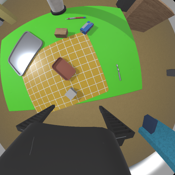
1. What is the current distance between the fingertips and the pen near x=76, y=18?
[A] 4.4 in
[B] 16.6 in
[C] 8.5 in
B
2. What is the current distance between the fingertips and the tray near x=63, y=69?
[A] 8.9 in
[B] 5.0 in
A
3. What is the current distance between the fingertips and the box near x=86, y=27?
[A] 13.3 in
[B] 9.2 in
A
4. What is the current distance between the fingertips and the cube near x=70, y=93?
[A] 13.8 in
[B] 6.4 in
B
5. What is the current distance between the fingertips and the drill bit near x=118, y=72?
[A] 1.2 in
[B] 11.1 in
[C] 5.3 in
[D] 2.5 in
B
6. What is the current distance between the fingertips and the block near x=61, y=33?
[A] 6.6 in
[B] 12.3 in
B
